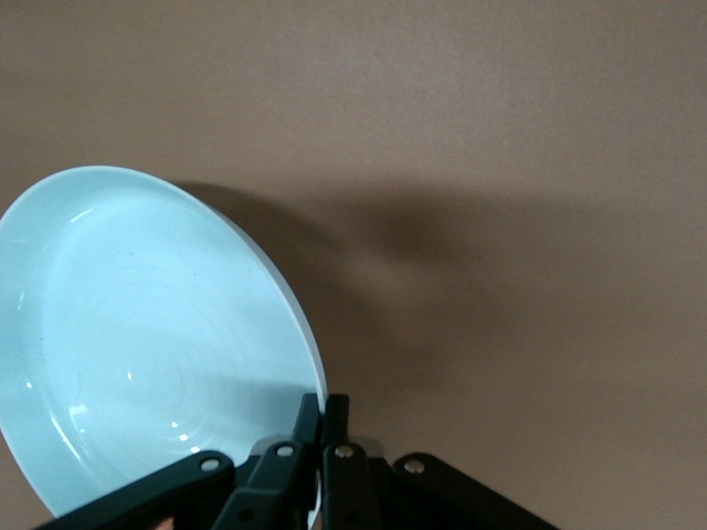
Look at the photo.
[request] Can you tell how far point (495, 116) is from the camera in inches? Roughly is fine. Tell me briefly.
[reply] Approximately 7 in.
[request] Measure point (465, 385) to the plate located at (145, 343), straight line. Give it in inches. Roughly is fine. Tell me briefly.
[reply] 6 in
